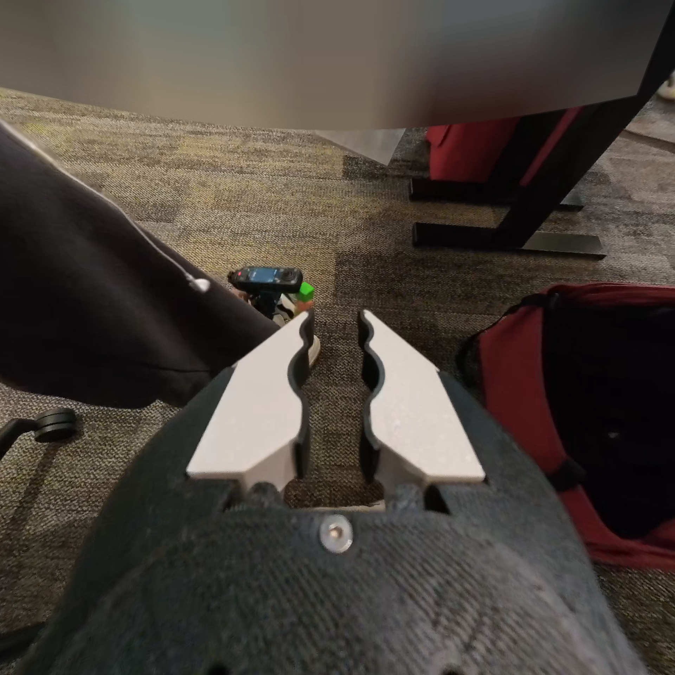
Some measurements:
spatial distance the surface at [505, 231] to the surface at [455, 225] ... 14.9 cm
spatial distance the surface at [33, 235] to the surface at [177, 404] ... 23.8 cm
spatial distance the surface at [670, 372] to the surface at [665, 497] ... 18.2 cm
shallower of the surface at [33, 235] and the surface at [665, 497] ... the surface at [33, 235]
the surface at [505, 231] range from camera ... 80.3 cm
